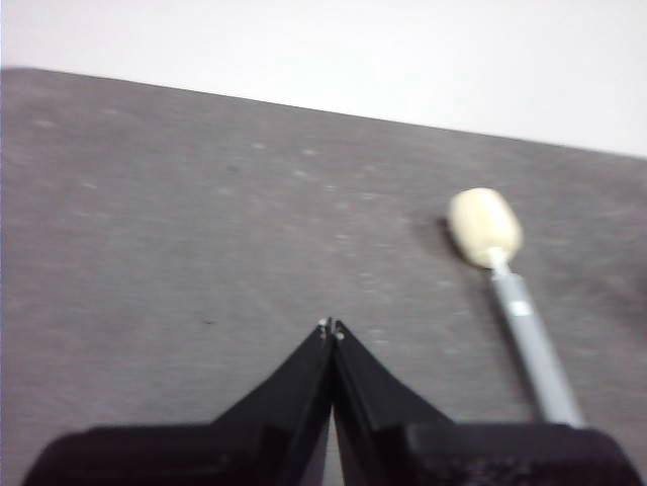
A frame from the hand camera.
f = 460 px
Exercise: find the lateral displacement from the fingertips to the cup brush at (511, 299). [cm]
My estimate is 14.0 cm right.
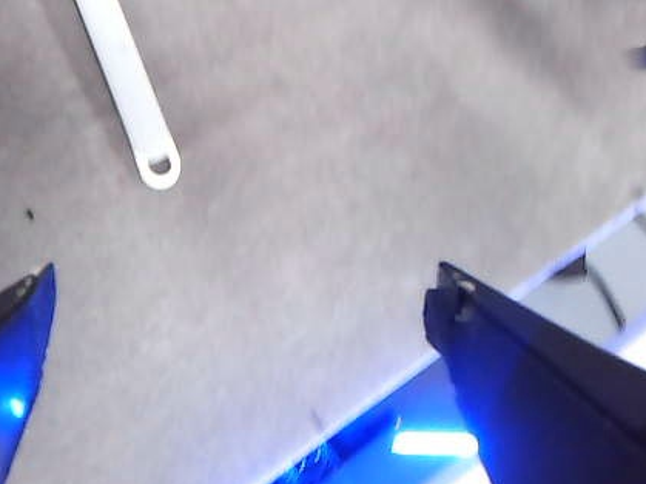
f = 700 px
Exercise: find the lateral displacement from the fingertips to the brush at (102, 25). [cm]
My estimate is 6.7 cm left.
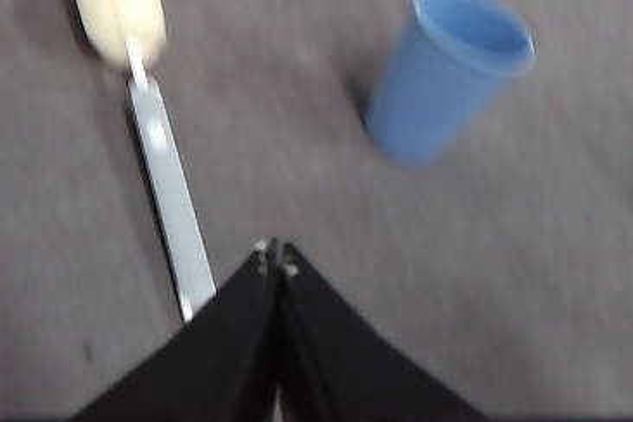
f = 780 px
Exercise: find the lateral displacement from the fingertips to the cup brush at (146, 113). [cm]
My estimate is 7.7 cm left.
